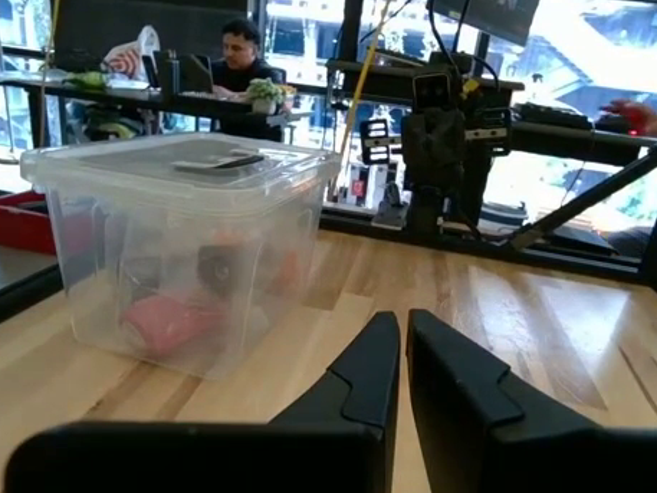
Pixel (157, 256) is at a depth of 34 centimeters.
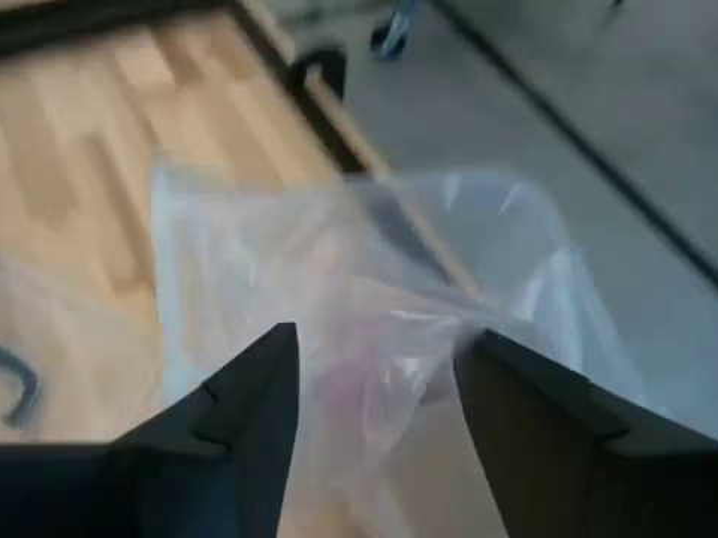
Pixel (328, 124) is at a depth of 51 centimeters.
